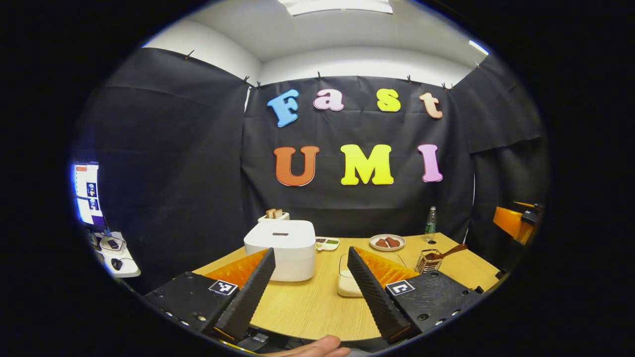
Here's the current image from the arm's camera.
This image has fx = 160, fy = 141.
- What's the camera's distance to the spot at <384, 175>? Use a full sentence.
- The photo places the spot at <384, 175> at a depth of 998 mm.
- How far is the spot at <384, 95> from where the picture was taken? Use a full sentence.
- The distance from the camera to the spot at <384, 95> is 984 mm.
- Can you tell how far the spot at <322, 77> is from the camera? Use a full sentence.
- From the lens, the spot at <322, 77> is about 1109 mm away.
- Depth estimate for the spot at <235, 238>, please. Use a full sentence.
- The depth at the spot at <235, 238> is 1004 mm.
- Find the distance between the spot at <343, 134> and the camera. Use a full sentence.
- The spot at <343, 134> appears at a camera distance of 1060 mm.
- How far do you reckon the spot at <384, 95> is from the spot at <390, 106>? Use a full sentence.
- The Euclidean distance from the spot at <384, 95> to the spot at <390, 106> measures 127 mm.
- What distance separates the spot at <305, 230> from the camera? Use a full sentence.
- From the look of it, the spot at <305, 230> is 556 mm from the camera.
